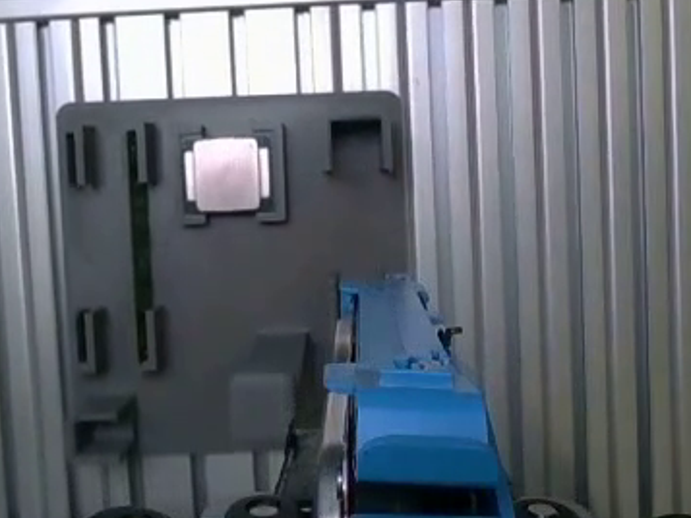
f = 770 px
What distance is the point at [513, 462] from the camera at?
About 47.4 centimeters
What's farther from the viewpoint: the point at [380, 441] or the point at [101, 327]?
The point at [101, 327]
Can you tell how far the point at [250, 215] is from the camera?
About 45.3 centimeters
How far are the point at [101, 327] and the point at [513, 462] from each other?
About 26.2 centimeters
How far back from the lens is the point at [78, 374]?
About 45.7 centimeters
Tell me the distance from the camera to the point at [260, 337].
About 46.0 centimeters
